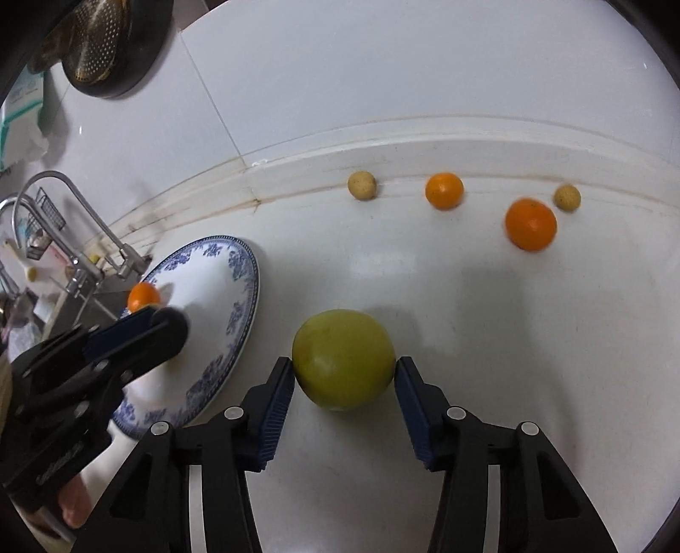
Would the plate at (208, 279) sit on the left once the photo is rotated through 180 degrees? no
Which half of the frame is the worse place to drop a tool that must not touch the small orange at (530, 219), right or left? right
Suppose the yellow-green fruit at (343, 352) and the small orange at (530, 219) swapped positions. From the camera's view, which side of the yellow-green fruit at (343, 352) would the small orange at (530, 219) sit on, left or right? left
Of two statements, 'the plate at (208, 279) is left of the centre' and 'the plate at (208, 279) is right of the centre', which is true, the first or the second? the first
